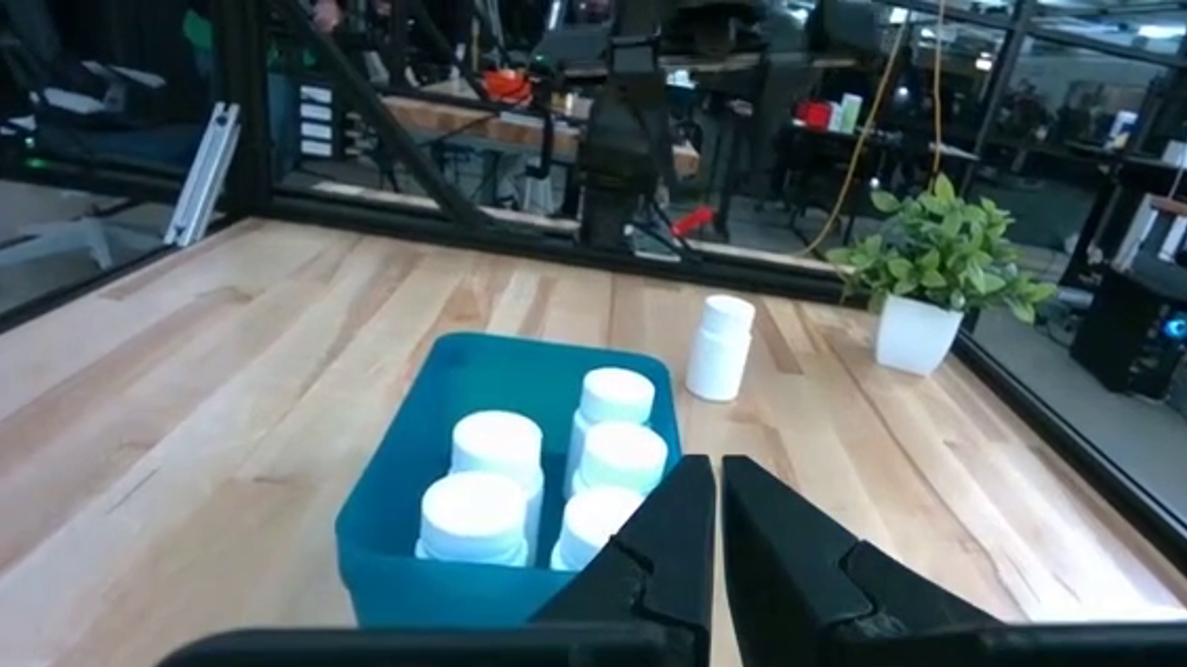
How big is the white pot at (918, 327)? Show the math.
Actual span ≈ 6.2 cm
Edges: (879, 328), (950, 346)
Span in pixels = √((950 − 879)² + (346 − 328)²) = 73 px
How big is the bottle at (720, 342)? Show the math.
Actual span ≈ 7.6 cm
Edges: (708, 401), (731, 298)
Span in pixels = √((731 − 708)² + (401 − 298)²) = 106 px
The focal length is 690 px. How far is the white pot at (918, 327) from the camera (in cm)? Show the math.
Depth = focal length × actual span / span in pixels = 690 × 6.2 / 73 = 58.6 cm
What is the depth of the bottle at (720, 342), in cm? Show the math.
Depth = focal length × actual span / span in pixels = 690 × 7.6 / 106 = 49.5 cm
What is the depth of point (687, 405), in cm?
48.7
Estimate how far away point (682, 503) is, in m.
0.09
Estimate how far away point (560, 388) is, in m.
0.38
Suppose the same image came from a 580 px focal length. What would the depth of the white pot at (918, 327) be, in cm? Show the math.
Depth = focal length × actual span / span in pixels = 580 × 6.2 / 73 = 49.3 cm
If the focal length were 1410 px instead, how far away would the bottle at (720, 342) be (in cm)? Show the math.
Depth = focal length × actual span / span in pixels = 1410 × 7.6 / 106 = 101.1 cm
